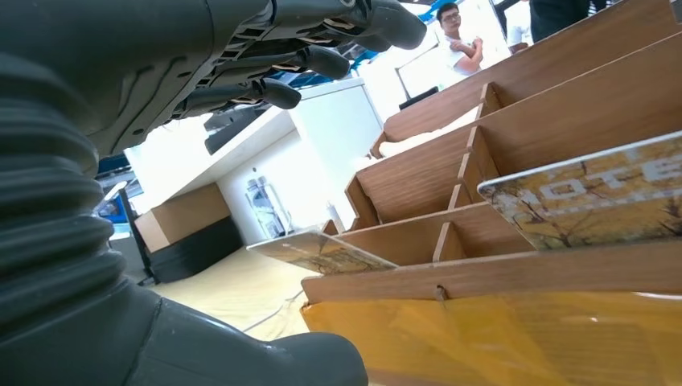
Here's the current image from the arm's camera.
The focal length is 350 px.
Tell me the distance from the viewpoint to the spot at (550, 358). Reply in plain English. I'd say 12.7 cm.
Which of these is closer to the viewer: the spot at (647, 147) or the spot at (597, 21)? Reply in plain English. Closer: the spot at (647, 147)
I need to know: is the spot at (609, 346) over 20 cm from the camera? no
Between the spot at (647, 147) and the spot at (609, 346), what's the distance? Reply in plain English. Around 8.0 cm.
